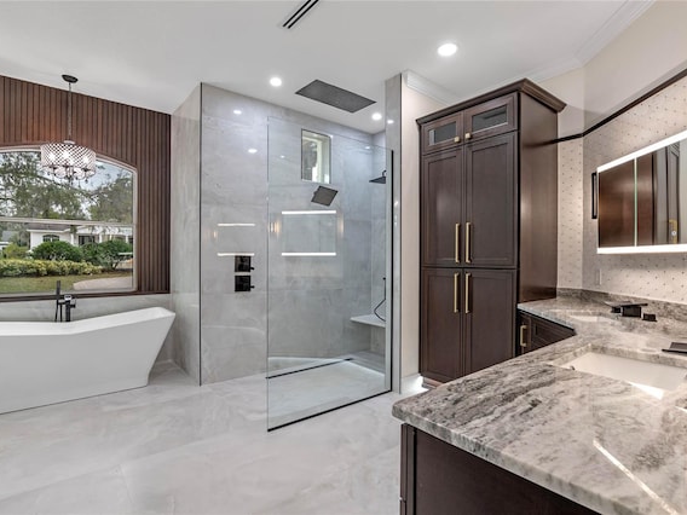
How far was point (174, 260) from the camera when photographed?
14.1 ft

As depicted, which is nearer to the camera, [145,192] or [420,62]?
[420,62]

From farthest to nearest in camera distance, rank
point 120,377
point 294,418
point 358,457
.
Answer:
point 120,377, point 294,418, point 358,457

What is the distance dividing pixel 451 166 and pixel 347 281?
4.81 ft

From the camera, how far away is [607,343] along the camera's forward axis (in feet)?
5.10

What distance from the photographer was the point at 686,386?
1092 millimetres

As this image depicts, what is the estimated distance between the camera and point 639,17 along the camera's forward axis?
2.49 metres

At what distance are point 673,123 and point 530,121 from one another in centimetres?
92

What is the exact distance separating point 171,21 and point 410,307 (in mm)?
2987

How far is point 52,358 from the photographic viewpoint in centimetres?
308

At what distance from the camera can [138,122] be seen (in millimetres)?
4203

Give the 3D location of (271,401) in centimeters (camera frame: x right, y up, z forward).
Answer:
(-59, -118, 307)

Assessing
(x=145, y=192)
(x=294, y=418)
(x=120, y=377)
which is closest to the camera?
(x=294, y=418)

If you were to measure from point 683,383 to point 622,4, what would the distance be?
8.34ft

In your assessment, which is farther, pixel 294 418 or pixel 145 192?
pixel 145 192

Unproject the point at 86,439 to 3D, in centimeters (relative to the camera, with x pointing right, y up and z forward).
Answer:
(-179, -127, 260)

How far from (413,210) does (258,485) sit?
2.53 meters

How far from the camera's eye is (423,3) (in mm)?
2455

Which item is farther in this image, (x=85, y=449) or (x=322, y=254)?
(x=322, y=254)

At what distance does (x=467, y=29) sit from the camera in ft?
8.98

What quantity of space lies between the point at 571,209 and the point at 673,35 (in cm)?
132

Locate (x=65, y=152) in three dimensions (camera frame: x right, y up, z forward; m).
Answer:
(-2.56, 0.96, 3.44)

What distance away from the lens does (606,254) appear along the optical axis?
278 cm
